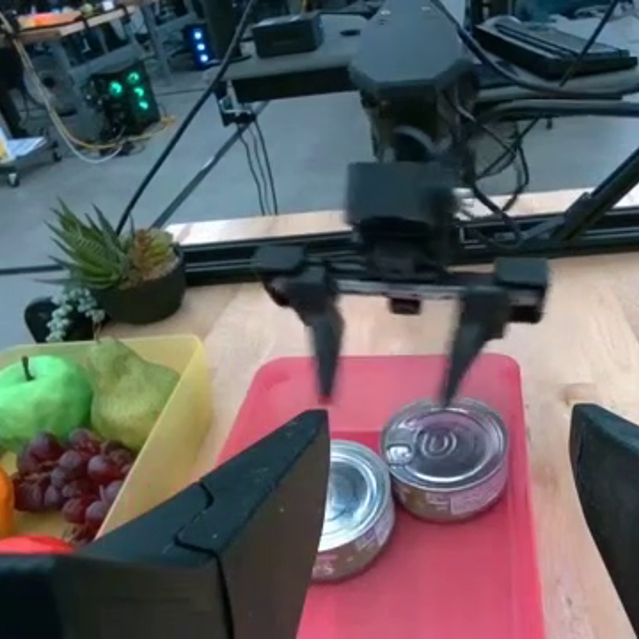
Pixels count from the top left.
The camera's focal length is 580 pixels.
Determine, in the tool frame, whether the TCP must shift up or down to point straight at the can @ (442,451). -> down
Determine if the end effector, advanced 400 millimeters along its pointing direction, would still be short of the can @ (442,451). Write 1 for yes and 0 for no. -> 0
